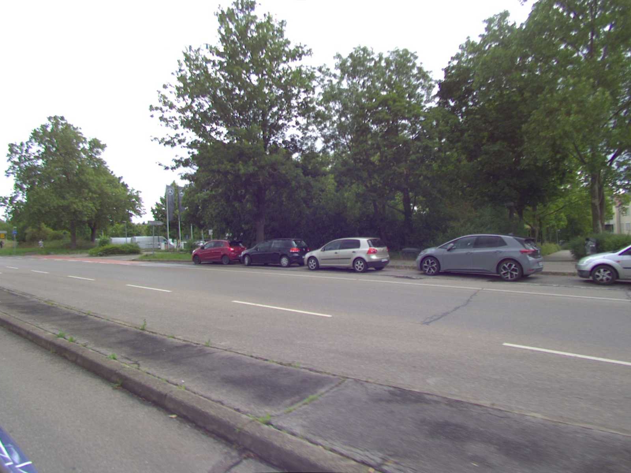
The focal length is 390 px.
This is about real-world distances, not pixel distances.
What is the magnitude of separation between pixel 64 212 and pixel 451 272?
49.5 metres

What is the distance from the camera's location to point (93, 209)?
47467mm

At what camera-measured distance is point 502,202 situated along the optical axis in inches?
1137

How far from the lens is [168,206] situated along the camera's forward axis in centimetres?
4855

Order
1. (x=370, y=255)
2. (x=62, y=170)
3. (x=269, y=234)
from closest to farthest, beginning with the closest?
(x=370, y=255)
(x=269, y=234)
(x=62, y=170)

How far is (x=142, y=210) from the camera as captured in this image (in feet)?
173

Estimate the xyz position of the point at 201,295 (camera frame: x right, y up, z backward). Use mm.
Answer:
(-3233, -1628, -11074)

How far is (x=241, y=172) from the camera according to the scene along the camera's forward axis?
2019 centimetres

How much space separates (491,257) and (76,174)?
52.2 m

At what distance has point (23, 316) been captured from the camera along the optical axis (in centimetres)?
764

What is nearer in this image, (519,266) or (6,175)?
(519,266)

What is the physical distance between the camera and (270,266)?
20782 millimetres

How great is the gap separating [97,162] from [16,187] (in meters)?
10.5

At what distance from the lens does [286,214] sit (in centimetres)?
3410

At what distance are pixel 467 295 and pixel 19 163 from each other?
5701 centimetres

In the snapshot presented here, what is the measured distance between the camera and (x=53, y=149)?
4778 centimetres

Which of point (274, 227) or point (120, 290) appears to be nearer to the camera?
point (120, 290)

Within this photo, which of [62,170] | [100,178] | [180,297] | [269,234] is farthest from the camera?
[100,178]

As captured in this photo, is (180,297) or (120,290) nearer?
(180,297)

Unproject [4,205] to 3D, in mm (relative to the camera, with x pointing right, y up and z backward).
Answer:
(-37738, 3601, -46683)

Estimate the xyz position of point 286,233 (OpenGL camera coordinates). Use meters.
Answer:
(-2.52, 0.27, -34.05)

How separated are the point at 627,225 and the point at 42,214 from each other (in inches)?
3808

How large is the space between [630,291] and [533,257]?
8.80 ft
